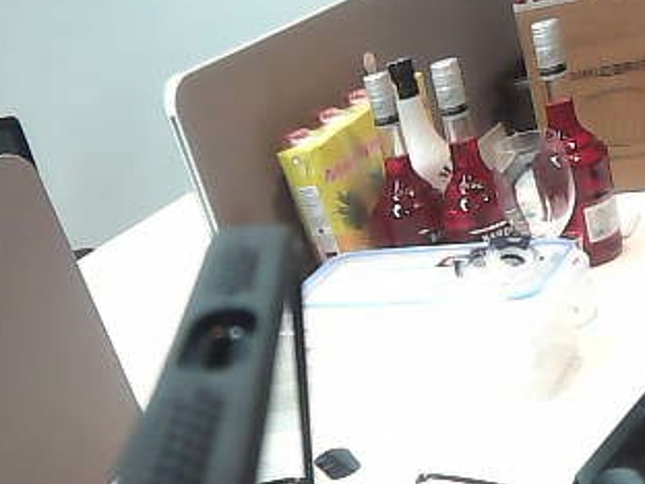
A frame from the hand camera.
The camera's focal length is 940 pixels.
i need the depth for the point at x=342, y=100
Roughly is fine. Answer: 1.3 m.
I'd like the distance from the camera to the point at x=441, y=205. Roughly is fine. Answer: 1.1 m.
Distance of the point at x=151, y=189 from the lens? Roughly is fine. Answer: 3.2 m.
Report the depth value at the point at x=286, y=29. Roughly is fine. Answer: 1.2 m.
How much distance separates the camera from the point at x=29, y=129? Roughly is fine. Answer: 3.4 m.
